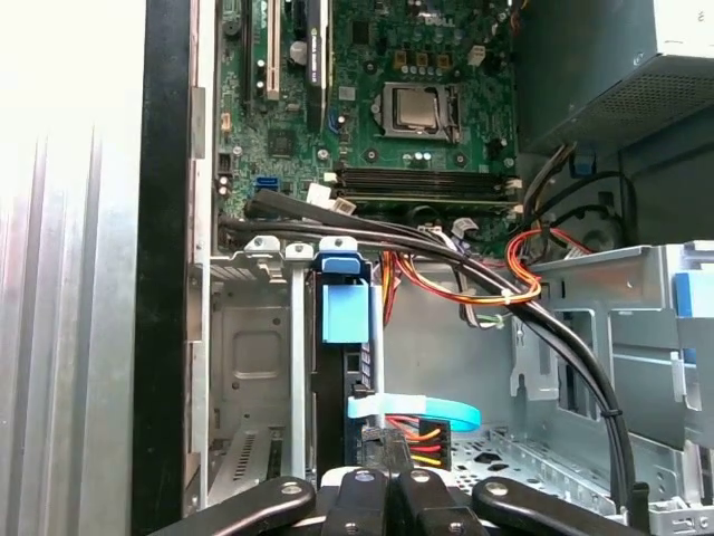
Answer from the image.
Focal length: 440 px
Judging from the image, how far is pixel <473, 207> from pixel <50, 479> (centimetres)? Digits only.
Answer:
36.9
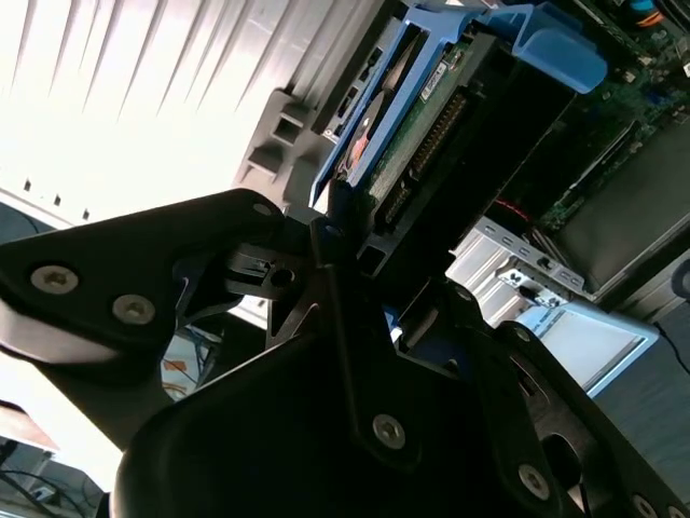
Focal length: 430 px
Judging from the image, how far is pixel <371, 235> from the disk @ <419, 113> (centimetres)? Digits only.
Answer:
4.2
